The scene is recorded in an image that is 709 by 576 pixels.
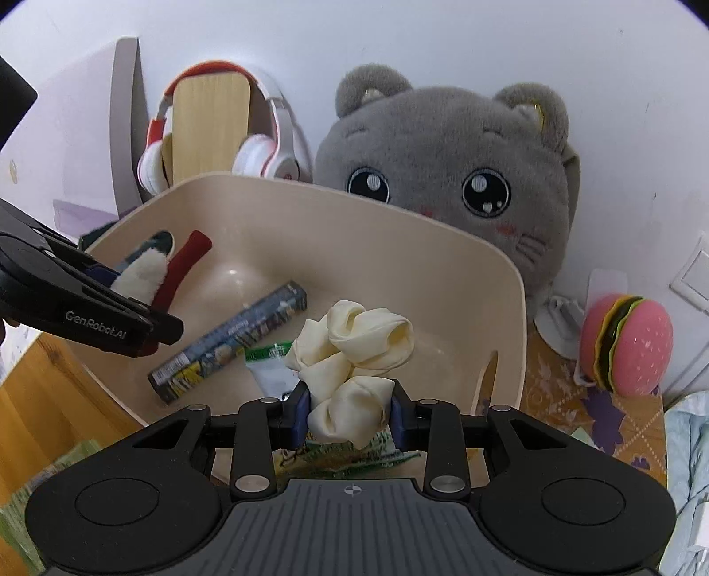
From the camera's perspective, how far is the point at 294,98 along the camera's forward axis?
318 millimetres

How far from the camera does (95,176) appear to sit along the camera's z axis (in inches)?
15.82

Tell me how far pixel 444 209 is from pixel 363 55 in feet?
0.601

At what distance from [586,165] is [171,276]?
0.377 metres

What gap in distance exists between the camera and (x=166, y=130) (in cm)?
37.7

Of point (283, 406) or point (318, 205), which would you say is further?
point (318, 205)

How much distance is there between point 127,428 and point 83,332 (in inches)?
6.95

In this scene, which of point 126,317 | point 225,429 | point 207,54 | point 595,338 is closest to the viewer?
point 225,429

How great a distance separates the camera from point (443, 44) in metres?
0.226

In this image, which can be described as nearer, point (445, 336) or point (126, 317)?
point (126, 317)

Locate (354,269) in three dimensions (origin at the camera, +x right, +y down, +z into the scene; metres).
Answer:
(0.001, -0.037, 0.285)

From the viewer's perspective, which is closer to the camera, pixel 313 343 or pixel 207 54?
pixel 313 343

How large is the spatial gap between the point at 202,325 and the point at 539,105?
0.374 metres

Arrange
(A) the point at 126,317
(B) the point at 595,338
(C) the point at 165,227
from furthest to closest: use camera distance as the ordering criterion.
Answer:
(C) the point at 165,227 → (B) the point at 595,338 → (A) the point at 126,317

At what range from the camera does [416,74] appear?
0.847 feet

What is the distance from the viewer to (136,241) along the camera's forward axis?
0.239 meters

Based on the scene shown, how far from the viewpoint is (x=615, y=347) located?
0.210 m

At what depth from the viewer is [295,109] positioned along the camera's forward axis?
329mm

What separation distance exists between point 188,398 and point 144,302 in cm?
10.5

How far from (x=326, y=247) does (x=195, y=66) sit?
0.306 meters

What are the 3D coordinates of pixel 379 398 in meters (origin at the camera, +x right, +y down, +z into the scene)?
(0.010, 0.032, 0.118)

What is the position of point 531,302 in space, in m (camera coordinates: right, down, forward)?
(0.191, -0.009, 0.318)

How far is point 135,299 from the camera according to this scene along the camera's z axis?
17.3cm
